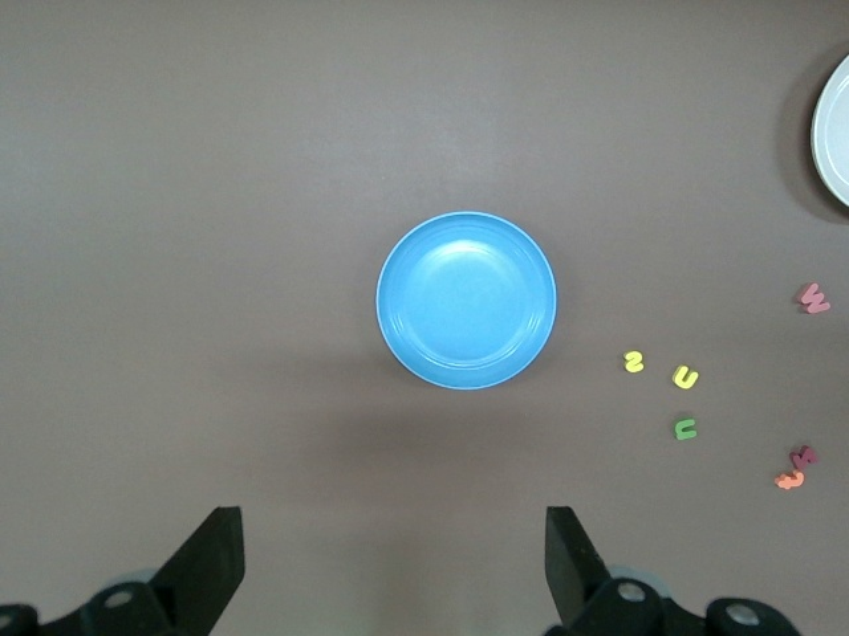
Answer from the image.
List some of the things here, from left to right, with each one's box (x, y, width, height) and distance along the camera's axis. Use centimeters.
- blue plate: [377, 212, 179, 178]; 58.2 cm
- yellow letter: [623, 351, 22, 23]; 59.6 cm
- yellow letter: [673, 366, 26, 24]; 60.1 cm

